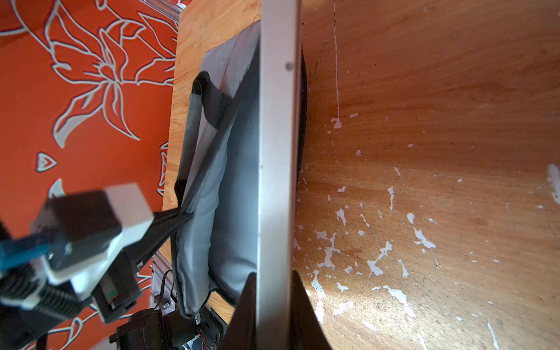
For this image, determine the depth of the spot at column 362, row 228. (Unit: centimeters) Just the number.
22.2
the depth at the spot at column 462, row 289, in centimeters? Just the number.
16.6
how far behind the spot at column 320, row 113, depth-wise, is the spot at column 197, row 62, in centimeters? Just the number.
27.5
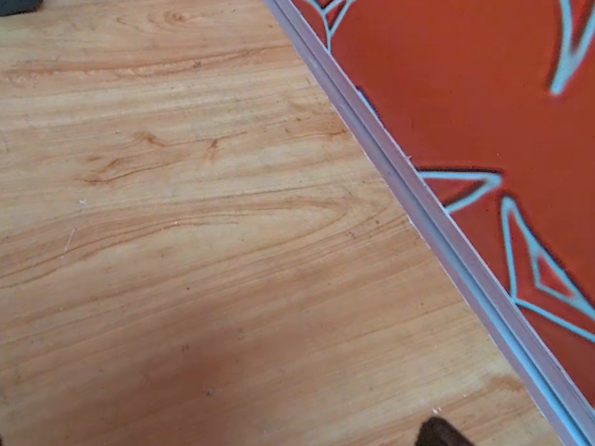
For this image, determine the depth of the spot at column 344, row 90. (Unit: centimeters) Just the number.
39.6
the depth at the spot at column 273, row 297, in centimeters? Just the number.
22.8
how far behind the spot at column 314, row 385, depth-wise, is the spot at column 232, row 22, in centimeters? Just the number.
13.9
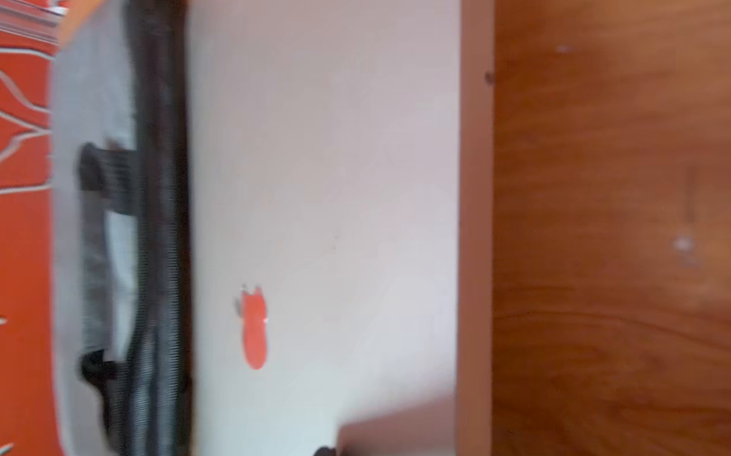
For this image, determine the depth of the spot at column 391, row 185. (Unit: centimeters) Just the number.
8.5
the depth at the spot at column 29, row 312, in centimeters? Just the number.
63.6
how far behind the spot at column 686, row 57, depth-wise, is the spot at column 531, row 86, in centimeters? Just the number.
2.4
